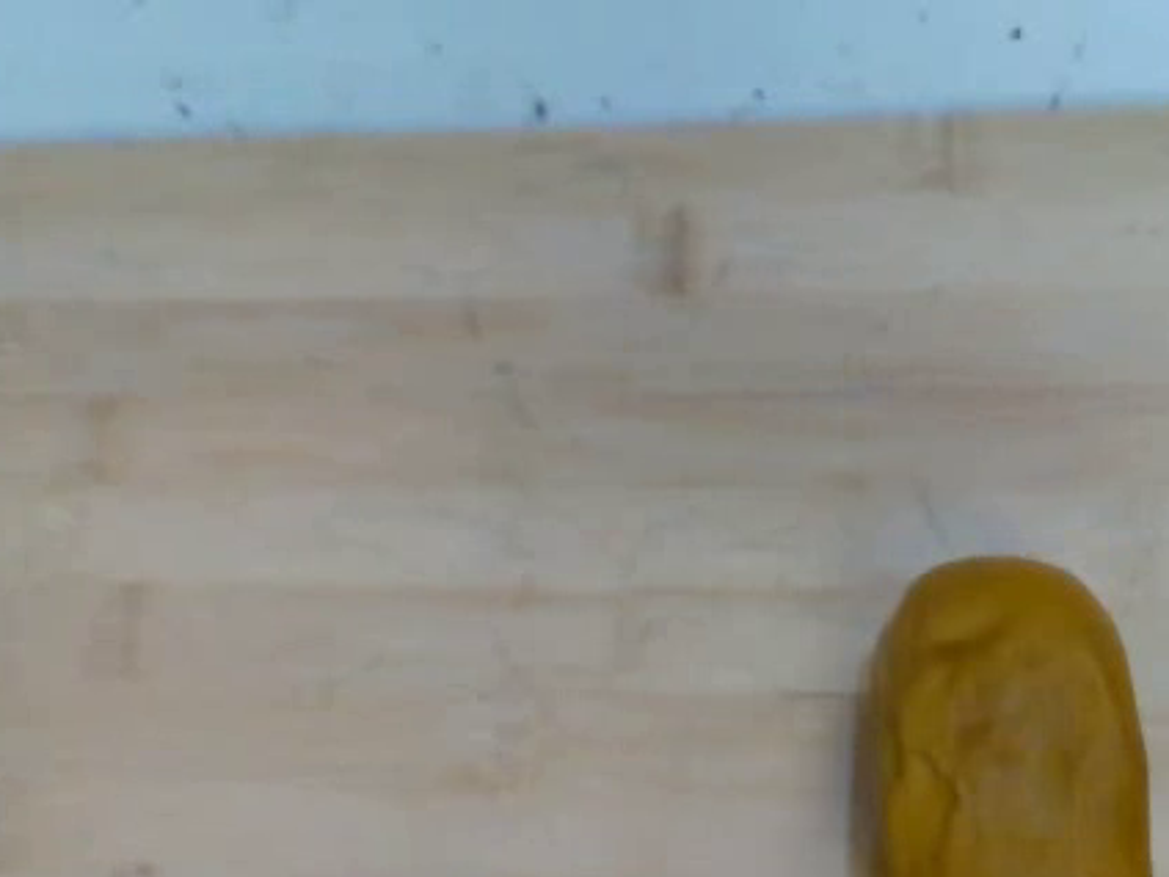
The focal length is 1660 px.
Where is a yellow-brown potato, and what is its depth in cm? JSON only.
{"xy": [1002, 715], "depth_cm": 31.5}
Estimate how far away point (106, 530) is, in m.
0.415
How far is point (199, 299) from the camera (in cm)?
42.5
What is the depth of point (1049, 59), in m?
0.404
